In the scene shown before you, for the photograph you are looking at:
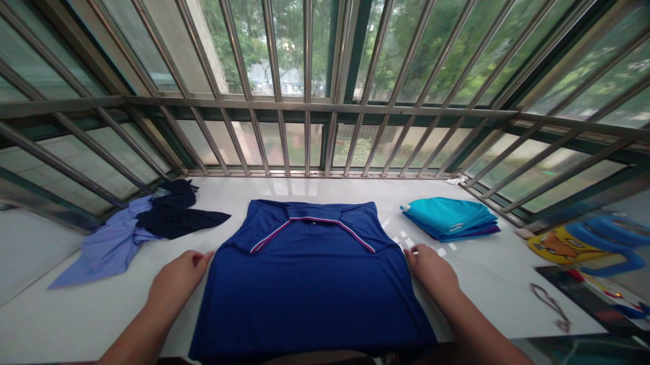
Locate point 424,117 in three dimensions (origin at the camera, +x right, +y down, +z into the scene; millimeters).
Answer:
(415, -317, 630)

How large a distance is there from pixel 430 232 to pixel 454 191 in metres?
0.43

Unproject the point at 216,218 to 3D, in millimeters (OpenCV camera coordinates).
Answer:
(-379, 199, 572)

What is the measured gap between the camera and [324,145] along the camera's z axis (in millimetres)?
762

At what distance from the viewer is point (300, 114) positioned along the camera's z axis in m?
0.61

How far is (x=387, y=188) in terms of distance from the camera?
0.78m

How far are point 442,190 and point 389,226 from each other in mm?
427

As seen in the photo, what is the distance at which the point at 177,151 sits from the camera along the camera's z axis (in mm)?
745

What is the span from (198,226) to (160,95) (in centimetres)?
59.9

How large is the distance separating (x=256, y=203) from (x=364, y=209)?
1.432 feet

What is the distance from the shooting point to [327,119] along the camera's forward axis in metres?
0.65

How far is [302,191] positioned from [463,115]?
812 mm

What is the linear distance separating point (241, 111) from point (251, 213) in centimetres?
52.7

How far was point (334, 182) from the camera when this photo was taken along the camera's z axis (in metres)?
0.82

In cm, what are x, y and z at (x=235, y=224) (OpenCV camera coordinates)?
(-29.4, 21.8, 54.8)

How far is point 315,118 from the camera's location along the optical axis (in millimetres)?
649

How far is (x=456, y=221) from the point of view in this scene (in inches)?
19.81

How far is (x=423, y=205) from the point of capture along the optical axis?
0.59 meters
